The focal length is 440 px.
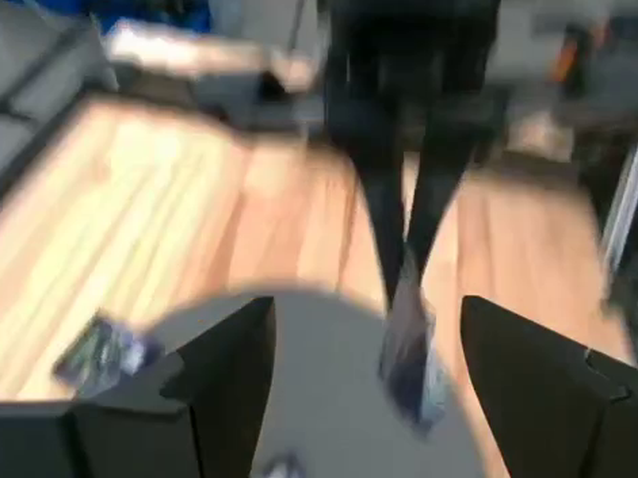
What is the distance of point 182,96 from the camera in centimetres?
64.2

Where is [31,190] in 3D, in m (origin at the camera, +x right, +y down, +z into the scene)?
(-0.339, -0.058, 0.524)

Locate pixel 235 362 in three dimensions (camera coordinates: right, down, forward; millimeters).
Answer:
(-14, 21, 74)

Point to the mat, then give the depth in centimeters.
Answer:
(325, 367), 42.9 centimeters

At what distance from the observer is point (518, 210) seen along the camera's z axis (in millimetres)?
597

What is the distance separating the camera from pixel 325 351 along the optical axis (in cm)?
44.1

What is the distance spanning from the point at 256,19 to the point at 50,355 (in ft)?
8.376

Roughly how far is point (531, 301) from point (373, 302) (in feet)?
0.629

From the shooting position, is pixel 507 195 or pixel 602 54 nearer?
pixel 602 54

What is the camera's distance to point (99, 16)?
222.6 cm

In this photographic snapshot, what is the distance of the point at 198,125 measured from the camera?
0.628 metres

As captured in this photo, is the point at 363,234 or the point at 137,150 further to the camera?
the point at 137,150

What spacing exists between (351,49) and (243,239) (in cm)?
36.9

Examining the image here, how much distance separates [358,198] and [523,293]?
0.234 metres

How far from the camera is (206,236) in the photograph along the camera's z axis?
1.681 ft

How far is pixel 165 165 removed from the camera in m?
0.572

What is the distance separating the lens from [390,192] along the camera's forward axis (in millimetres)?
175

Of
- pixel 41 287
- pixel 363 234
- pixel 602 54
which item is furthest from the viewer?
pixel 363 234
